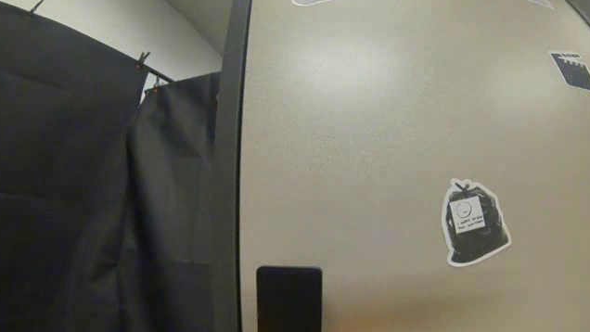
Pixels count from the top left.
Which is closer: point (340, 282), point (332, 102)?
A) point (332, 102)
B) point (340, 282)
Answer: B
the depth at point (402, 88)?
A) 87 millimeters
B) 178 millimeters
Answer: B
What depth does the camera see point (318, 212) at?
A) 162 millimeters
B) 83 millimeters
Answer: A
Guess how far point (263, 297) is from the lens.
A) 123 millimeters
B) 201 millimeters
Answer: A
